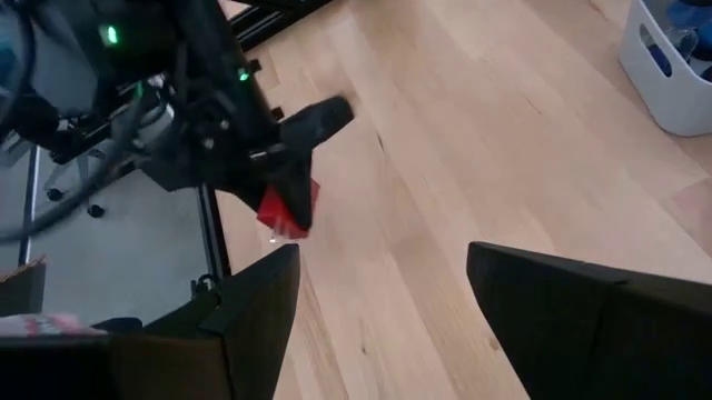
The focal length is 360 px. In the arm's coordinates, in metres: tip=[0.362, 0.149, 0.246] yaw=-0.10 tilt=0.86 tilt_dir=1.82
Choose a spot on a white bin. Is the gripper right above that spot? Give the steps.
White bin: pixel (675, 95)
Going straight down, the gripper lands at: (470, 331)
Error right in the picture ≈ 0.192 m
Error up in the picture ≈ 0.178 m
Picture right, in the arm's axes = (cos(yaw), sin(yaw)) = (cos(-0.10), sin(-0.10)) = (0.995, -0.100)
Picture up, in the arm's axes = (-sin(yaw), cos(yaw)) = (0.100, 0.995)
Move = error right × picture right + error up × picture up = 0.192 × (0.995, -0.100) + 0.178 × (0.100, 0.995) = (0.209, 0.158) m
New position = tip + move = (0.362, 0.149) + (0.209, 0.158) = (0.571, 0.307) m
Distance to move = √(0.209² + 0.158²) = 0.262 m
Lined up (within 0.02 m)? 0.262 ≥ 0.02, so no
